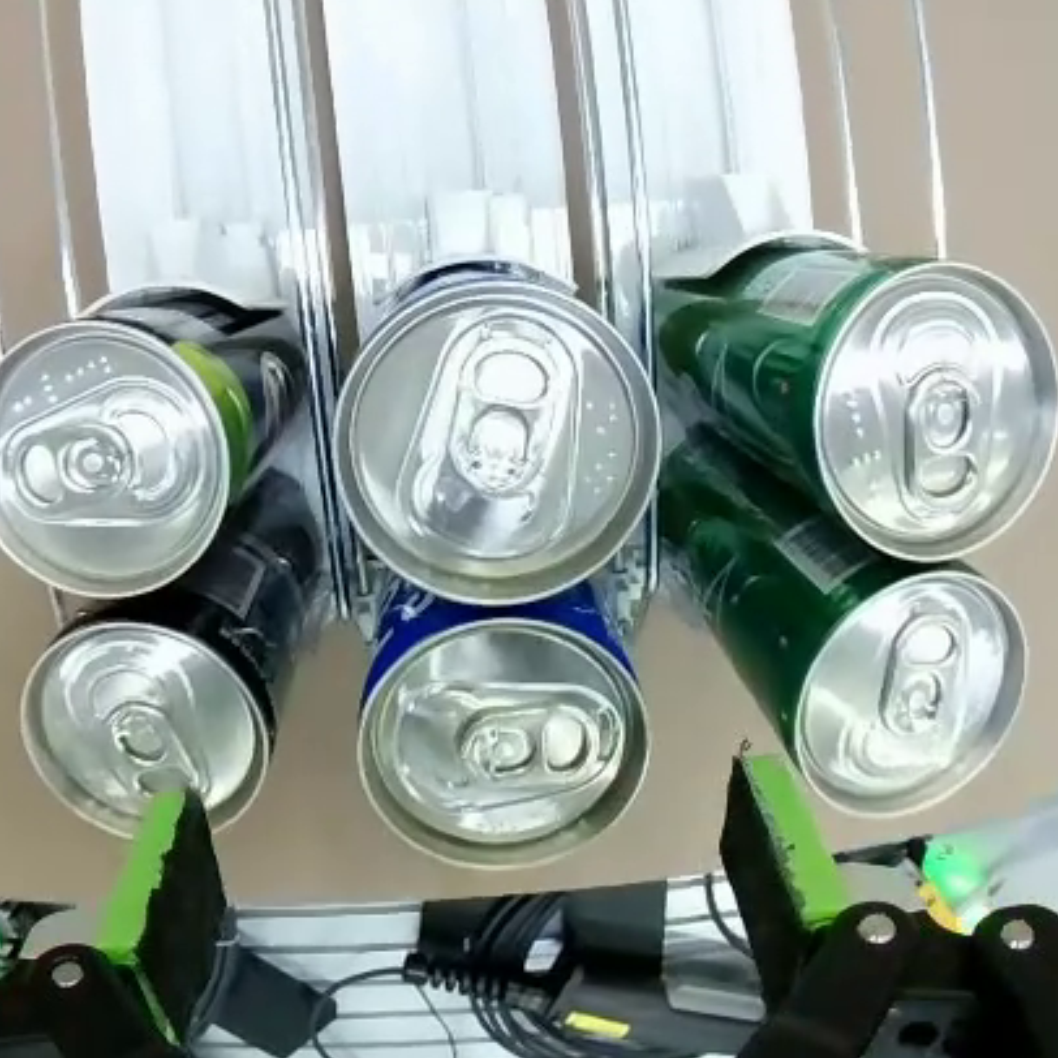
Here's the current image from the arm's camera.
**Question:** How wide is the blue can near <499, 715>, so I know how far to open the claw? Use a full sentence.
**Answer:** Edge to edge, the blue can near <499, 715> spans 5.0 centimetres.

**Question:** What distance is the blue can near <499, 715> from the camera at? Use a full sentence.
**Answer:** From the viewpoint of this photo, the blue can near <499, 715> is 15.8 centimetres away.

